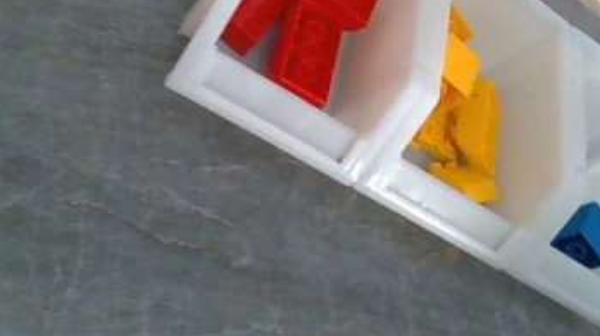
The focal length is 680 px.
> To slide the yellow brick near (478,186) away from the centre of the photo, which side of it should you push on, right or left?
left
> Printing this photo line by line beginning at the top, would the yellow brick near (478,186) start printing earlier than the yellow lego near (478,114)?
no
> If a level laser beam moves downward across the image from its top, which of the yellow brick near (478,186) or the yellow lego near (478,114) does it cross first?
the yellow lego
